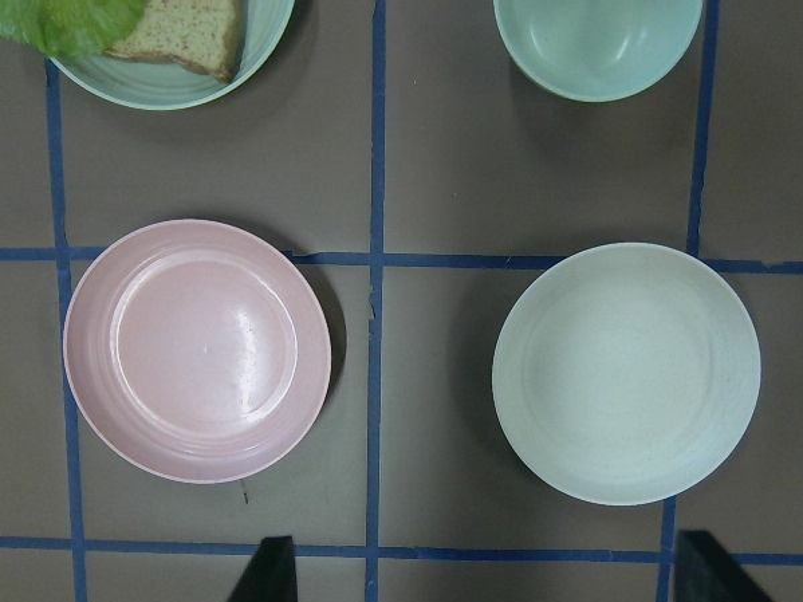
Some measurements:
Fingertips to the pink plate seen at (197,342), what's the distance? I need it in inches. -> 15.3 in
